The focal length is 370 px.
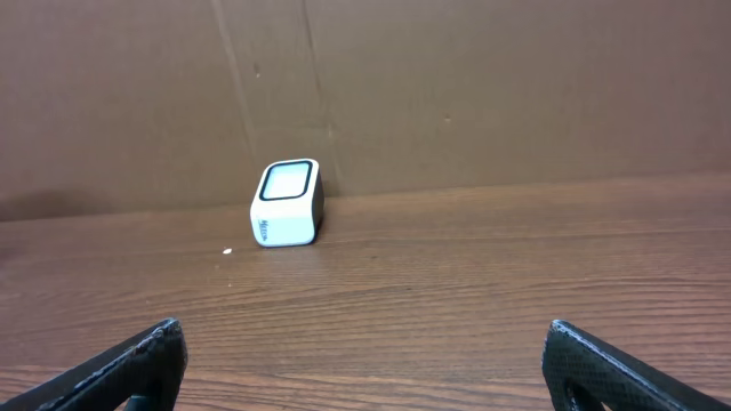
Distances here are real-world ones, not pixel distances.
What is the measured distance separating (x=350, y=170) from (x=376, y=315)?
1.050 ft

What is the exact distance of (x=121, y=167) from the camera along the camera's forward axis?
0.720 metres

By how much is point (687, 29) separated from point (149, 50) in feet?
2.580

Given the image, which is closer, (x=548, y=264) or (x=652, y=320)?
(x=652, y=320)

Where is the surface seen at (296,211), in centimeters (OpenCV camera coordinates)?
(-8.9, 1.1, 50.4)

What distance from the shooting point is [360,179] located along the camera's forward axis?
64.6 cm

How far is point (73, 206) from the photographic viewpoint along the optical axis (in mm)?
782

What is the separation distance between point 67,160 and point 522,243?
2.770 feet

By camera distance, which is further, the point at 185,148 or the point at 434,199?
the point at 185,148

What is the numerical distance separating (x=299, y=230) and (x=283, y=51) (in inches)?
11.08

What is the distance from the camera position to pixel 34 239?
70.0cm

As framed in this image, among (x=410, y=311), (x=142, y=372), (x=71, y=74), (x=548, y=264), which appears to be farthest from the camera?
(x=71, y=74)

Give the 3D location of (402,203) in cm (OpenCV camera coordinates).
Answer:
(6.5, 0.0, 60.2)

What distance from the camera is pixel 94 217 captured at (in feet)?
2.483

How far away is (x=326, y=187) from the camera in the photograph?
66.4 cm

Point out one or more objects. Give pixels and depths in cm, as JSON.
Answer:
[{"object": "brown cardboard wall", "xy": [458, 93], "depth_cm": 55.9}]

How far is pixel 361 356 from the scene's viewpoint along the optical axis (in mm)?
330

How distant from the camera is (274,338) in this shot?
0.367 meters
